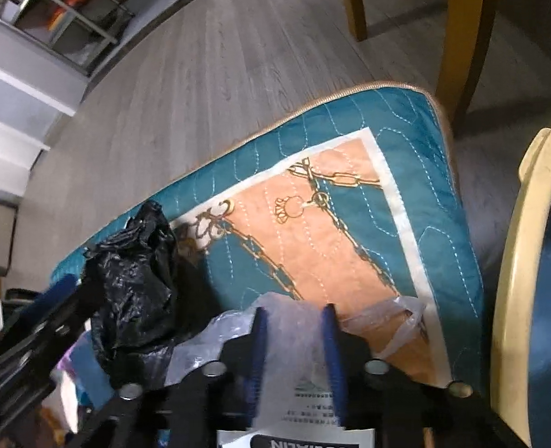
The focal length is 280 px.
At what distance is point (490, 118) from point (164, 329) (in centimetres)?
50.2

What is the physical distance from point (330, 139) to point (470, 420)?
0.158 m

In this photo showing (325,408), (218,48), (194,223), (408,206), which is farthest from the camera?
(218,48)

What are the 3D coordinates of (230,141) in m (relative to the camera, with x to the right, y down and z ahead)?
(-0.091, -0.167, 0.545)

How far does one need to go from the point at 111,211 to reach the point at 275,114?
534 millimetres

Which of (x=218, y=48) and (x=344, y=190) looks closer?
(x=344, y=190)

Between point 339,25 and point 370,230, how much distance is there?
1.989ft

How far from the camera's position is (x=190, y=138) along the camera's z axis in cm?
61.4

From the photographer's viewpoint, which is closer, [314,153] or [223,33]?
[314,153]

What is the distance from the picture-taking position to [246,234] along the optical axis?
17.9 centimetres

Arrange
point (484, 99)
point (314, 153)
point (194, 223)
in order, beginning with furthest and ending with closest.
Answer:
point (484, 99), point (194, 223), point (314, 153)

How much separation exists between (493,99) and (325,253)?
44.4 centimetres

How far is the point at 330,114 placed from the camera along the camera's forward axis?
172 millimetres

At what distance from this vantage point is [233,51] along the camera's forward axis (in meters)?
0.656

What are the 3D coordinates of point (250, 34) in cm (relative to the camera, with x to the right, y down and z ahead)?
(-7.8, -52.8, 64.9)

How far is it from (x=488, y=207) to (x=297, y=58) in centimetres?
48.0

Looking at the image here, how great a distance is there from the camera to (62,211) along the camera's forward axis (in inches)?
37.98

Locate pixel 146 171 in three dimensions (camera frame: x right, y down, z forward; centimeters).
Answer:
(-33.4, -14.1, 66.5)

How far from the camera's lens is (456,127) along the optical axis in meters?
0.314

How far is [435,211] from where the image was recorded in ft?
0.413

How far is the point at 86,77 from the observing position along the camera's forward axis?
147.5cm

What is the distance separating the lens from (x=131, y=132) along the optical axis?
78.2cm

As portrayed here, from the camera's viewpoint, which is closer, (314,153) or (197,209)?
(314,153)
